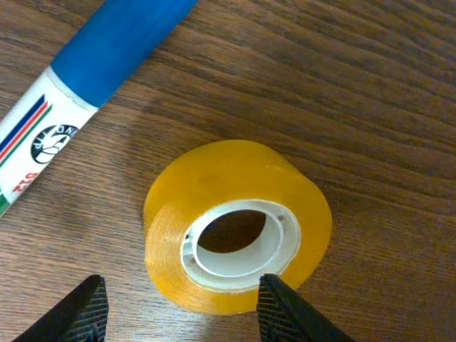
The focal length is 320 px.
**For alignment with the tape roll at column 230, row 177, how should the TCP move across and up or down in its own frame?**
right by 1.3cm and up by 3.5cm

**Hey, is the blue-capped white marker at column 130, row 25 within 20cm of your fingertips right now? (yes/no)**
yes

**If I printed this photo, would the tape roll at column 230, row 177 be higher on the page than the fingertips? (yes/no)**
yes

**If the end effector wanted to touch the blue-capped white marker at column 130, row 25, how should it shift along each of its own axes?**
left by 1.1cm, up by 7.2cm and forward by 0.5cm

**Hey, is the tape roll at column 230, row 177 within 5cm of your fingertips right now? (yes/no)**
yes

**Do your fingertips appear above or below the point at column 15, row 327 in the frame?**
above

